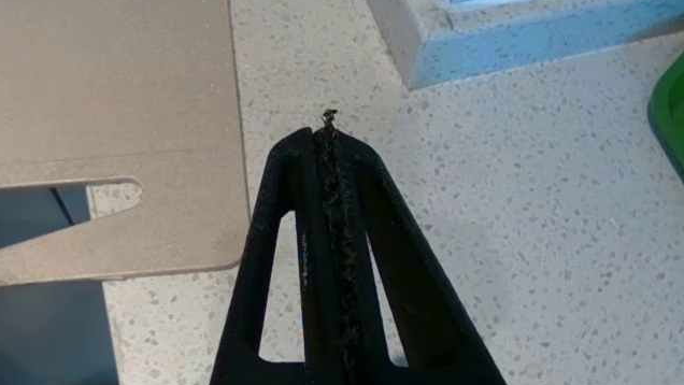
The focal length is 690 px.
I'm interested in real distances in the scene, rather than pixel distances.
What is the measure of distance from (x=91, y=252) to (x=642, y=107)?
292 millimetres

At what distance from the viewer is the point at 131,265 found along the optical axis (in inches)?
12.11

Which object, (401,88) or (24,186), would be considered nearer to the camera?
(24,186)

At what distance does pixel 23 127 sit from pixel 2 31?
64mm

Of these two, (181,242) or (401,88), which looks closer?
(181,242)

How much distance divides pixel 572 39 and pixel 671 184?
0.09 metres

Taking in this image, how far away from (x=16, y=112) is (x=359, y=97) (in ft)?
0.58

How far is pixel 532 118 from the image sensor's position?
0.38 m

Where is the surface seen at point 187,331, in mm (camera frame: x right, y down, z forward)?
(-69, 61, 302)

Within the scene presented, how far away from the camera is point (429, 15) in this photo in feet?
1.11

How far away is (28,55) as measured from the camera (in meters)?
0.35

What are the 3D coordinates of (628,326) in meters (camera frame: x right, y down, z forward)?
(0.127, 0.060, 0.330)

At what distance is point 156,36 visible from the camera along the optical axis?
36.5 centimetres

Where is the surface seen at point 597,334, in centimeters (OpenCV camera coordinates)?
(11.2, 6.3, 32.5)

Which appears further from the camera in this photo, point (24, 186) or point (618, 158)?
point (618, 158)

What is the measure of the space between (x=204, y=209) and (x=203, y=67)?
0.08 meters

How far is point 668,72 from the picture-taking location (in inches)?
15.12

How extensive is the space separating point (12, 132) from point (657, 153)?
32.6 cm

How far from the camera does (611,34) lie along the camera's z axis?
0.39m

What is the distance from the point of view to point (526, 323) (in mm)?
323

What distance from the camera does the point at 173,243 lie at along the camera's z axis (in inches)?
12.36
